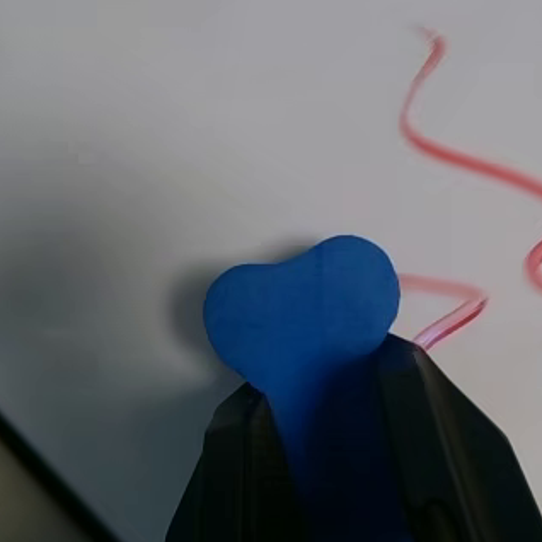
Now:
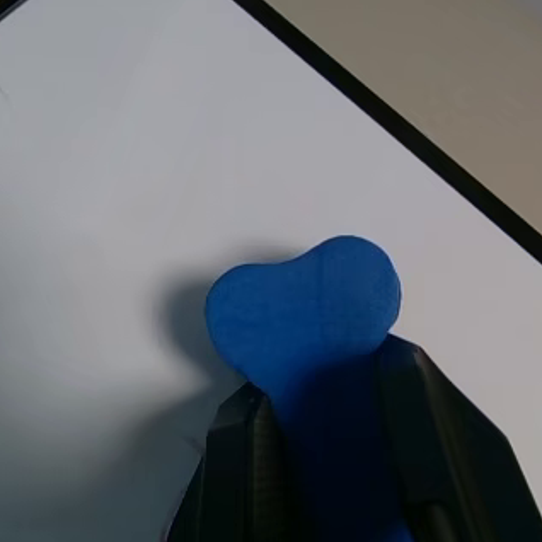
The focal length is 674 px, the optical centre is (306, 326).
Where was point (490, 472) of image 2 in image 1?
on the gripper
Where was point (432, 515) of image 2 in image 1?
on the gripper
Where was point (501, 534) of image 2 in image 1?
on the gripper
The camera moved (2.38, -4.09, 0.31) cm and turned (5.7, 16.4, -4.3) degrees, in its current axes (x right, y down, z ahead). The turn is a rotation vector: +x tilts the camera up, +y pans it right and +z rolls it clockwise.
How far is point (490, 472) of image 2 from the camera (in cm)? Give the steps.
Match in image 1: it moves with the camera, so can't triangulate
Estimated depth: about 9.6 cm
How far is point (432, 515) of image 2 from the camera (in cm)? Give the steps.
Match in image 1: it moves with the camera, so can't triangulate
Estimated depth: about 8.6 cm
